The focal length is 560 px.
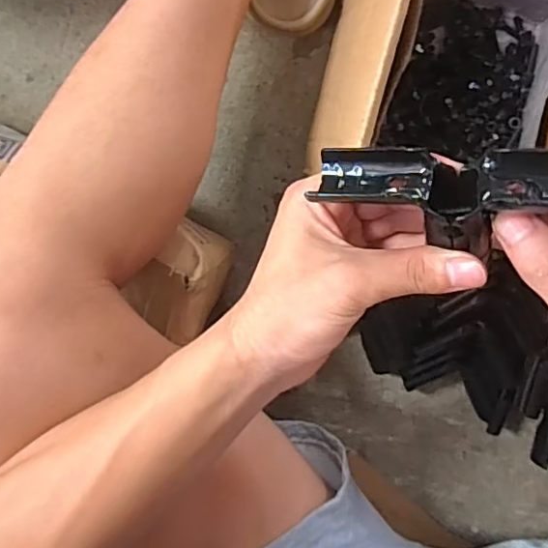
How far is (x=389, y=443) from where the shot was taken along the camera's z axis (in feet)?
1.889

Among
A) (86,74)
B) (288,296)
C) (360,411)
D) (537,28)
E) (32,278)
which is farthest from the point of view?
(360,411)

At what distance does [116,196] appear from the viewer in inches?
13.93

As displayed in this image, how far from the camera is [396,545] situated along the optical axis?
500 mm

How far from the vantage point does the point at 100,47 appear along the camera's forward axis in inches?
14.57

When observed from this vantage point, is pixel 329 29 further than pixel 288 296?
Yes

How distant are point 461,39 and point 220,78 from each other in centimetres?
22.9

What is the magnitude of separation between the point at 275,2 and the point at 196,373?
13.29 inches

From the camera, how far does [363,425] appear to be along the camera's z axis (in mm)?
575

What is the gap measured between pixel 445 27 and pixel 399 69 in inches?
4.92

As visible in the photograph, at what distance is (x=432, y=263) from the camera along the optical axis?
0.257m

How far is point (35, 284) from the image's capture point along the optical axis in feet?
1.075

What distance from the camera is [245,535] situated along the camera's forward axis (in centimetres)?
41.2

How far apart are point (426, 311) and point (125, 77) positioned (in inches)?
11.97

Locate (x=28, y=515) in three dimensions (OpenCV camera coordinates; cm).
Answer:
(-12.1, 11.5, 30.2)

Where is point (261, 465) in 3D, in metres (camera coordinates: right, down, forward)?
(-0.009, 0.128, 0.425)

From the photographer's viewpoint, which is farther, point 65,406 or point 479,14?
point 479,14

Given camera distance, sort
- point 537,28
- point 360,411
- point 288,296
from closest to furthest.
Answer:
1. point 288,296
2. point 537,28
3. point 360,411

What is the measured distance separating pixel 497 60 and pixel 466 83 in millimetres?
38

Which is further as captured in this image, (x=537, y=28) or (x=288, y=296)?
(x=537, y=28)

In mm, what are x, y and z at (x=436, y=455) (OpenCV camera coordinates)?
(155, 165, 575)

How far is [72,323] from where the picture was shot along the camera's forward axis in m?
0.337

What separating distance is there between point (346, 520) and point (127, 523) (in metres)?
0.222
